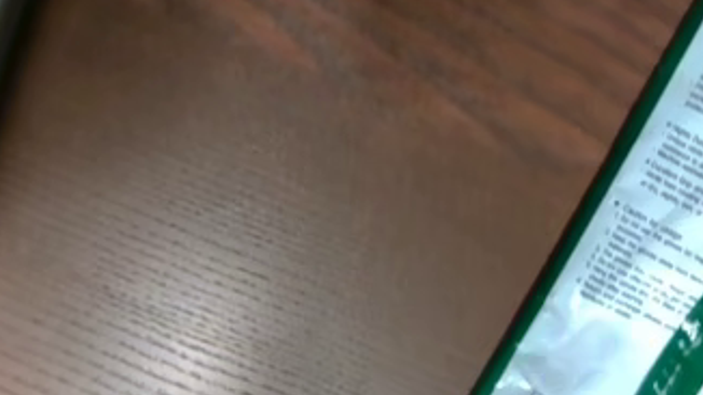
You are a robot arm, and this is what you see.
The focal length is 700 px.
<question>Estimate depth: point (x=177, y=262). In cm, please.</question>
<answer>About 26.8 centimeters.</answer>
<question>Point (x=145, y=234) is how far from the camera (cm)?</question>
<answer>About 26.7 centimeters.</answer>
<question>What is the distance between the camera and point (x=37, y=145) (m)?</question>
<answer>About 0.262 meters.</answer>
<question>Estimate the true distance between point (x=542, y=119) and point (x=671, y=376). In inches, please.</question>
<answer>About 4.3 inches.</answer>
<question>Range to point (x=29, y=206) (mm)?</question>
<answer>About 265 millimeters.</answer>
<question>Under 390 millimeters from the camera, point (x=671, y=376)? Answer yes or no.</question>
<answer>Yes.</answer>
